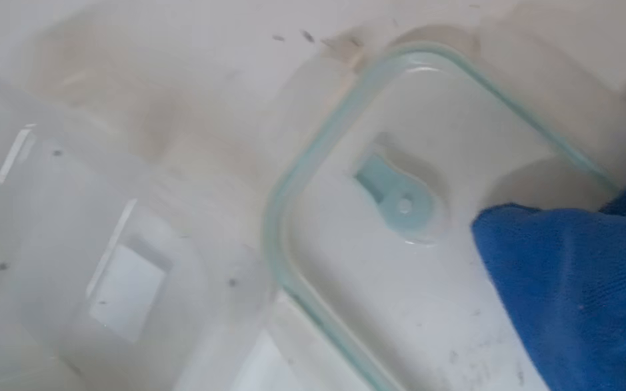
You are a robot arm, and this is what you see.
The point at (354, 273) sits 24.6 cm from the camera.
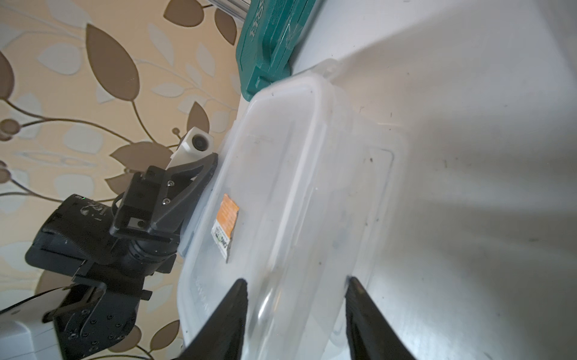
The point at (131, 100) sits 50.0 cm from the camera.
